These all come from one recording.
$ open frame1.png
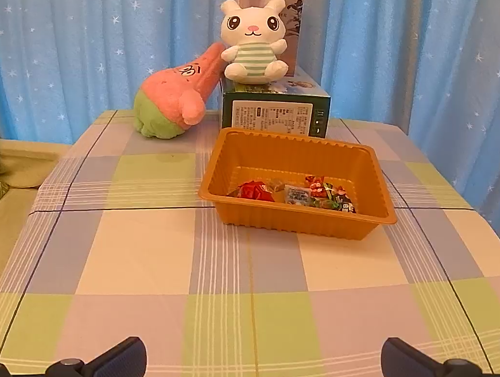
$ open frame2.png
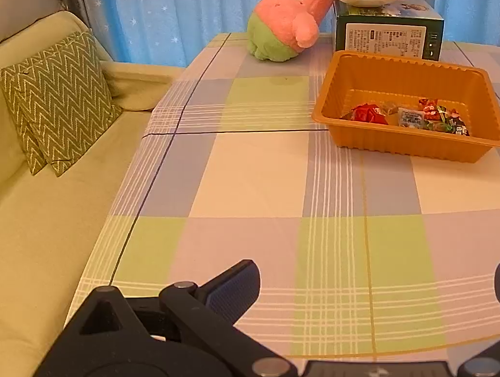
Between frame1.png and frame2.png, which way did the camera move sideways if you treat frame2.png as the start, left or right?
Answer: right
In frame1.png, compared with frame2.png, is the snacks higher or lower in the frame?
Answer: lower
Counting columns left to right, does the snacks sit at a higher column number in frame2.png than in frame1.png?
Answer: yes
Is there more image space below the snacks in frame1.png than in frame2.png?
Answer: no
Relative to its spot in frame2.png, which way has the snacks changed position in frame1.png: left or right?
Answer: left
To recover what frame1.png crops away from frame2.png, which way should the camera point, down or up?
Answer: down
